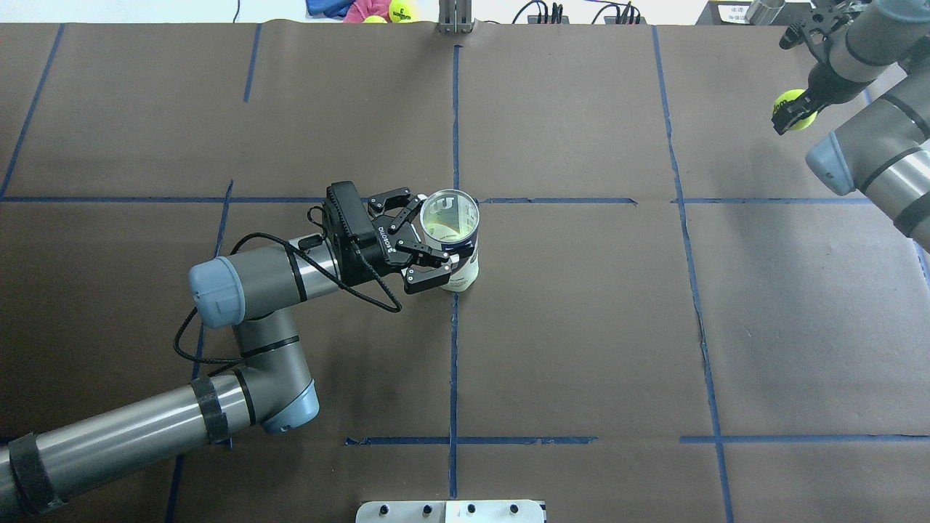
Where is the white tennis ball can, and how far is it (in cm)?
(450, 218), 74.0 cm
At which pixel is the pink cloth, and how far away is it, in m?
(360, 10), 1.159 m
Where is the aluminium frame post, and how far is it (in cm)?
(455, 16), 99.0 cm
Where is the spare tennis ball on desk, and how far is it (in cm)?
(400, 11), 112.1 cm
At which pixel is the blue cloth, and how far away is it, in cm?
(336, 9), 117.1 cm
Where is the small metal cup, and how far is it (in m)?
(758, 11), 1.078 m
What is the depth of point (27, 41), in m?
1.018
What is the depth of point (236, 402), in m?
0.609
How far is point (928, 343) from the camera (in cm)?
81.9
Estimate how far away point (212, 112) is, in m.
0.962
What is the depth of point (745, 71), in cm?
99.9
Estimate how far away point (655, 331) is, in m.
0.818
